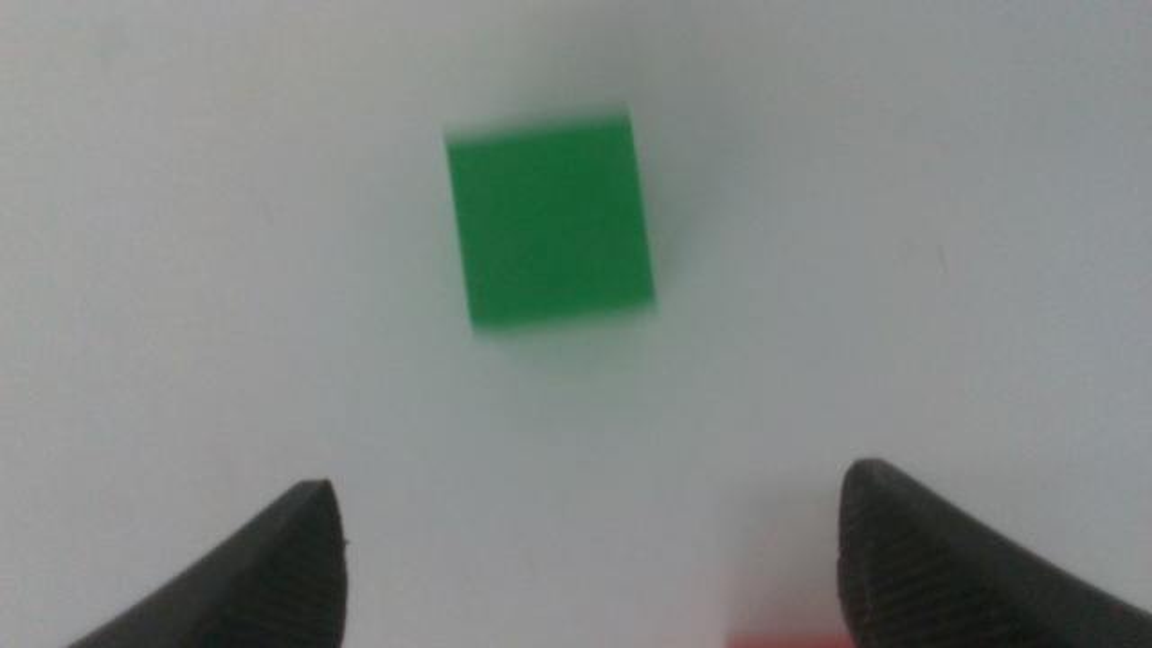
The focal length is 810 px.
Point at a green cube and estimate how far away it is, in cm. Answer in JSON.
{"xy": [548, 220], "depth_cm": 20.0}
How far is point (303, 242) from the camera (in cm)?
26.3
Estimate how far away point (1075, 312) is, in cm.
26.4
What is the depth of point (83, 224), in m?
0.262
